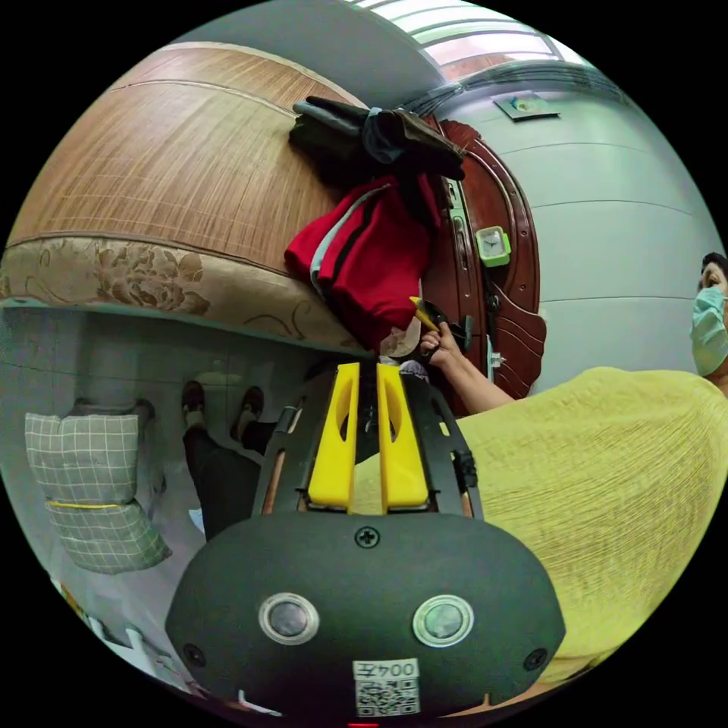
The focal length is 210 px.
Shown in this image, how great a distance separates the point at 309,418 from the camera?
8.6 cm

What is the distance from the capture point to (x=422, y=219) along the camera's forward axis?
74.3 cm

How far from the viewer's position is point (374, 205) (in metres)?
0.61

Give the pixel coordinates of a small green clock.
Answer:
[493,246]

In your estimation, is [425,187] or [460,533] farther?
[425,187]

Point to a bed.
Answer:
(152, 167)

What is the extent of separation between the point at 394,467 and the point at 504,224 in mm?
1233

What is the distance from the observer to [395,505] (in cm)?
6.1

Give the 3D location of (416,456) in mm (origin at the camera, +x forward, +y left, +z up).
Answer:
(74, -18, -32)

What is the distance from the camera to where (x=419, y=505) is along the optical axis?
0.201 ft

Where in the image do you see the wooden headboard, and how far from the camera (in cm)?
[508,227], 77.2 cm

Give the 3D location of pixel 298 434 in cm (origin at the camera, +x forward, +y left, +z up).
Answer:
(8.0, 2.8, -2.5)

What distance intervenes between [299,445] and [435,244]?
105.0 centimetres

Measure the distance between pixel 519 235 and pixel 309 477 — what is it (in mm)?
1219

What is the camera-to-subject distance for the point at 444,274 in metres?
0.88

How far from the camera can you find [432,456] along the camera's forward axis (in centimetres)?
7.4

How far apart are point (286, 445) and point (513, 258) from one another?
3.737ft

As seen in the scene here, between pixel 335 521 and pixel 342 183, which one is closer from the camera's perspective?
pixel 335 521

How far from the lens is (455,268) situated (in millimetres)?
852

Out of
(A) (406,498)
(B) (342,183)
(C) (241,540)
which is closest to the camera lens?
(C) (241,540)
